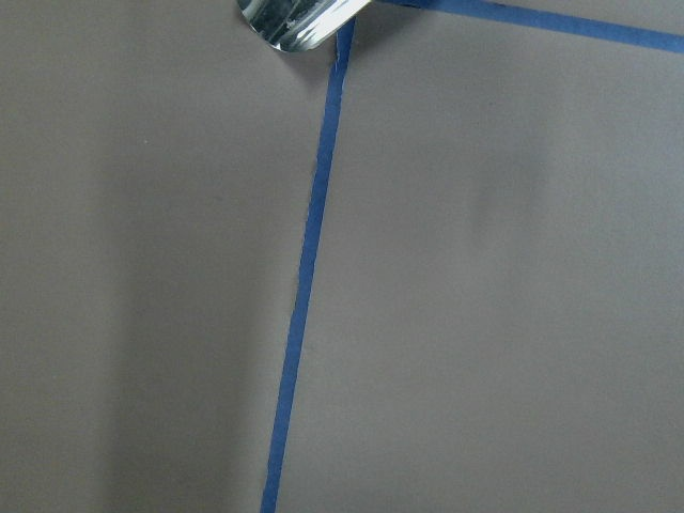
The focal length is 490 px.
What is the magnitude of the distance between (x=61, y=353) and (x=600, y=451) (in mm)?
367

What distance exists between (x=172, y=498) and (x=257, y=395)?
0.095m

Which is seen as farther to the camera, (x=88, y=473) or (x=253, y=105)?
(x=88, y=473)

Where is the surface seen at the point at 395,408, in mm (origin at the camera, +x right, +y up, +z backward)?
(35, -103, -331)

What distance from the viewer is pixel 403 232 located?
316mm

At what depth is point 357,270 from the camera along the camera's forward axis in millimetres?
320

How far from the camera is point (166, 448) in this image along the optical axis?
335 mm

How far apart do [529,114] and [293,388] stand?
0.232m

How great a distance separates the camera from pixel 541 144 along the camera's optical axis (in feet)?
1.012

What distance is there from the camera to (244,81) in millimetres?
305

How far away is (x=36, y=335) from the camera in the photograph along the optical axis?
1.072 ft

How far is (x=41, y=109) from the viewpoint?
309mm

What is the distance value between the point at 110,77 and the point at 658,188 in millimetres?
350

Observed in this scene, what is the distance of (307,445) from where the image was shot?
334 mm

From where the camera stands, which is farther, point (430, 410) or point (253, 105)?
point (430, 410)

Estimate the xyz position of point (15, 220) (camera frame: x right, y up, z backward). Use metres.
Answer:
(-0.211, 0.022, -0.318)

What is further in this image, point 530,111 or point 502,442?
point 502,442

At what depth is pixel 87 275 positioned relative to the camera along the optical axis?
322 mm

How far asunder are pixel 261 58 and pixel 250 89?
20 mm

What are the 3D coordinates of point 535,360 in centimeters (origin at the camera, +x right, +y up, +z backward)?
(12.7, -7.0, -32.6)

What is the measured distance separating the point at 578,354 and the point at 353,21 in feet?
0.840
